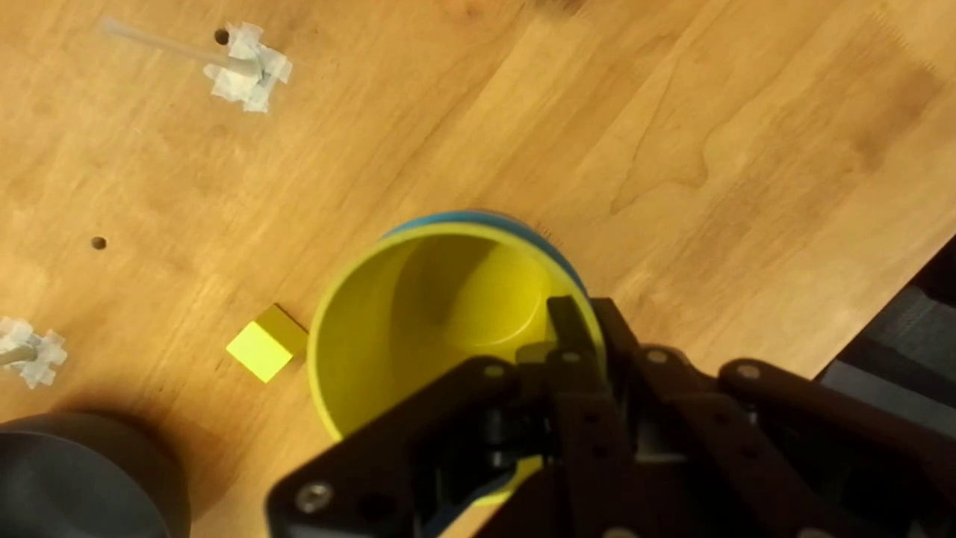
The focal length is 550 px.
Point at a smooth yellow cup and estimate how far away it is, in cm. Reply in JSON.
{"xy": [436, 301], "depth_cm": 22.5}
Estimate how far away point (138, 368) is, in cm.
38.5
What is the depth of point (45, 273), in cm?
36.9
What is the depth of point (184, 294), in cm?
37.2
